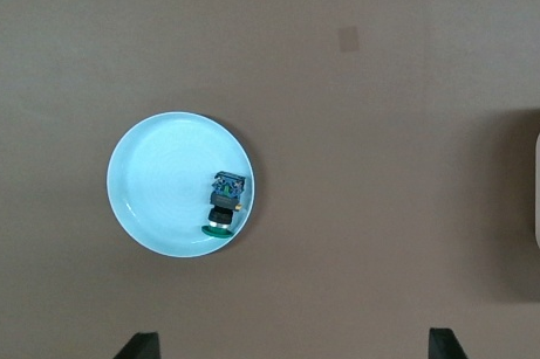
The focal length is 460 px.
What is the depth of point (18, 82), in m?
0.565
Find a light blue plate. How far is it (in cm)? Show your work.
Position in the image: (164, 164)
Edges: (107, 184), (253, 184)
Size in the image = 253 - 107 = 146 px
True size ~ 18.4 cm
Depth = focal length * true size / size in the image = 460 * 18.4 / 146 = 58.0 cm
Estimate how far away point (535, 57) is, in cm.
55.4
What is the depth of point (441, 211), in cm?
58.1
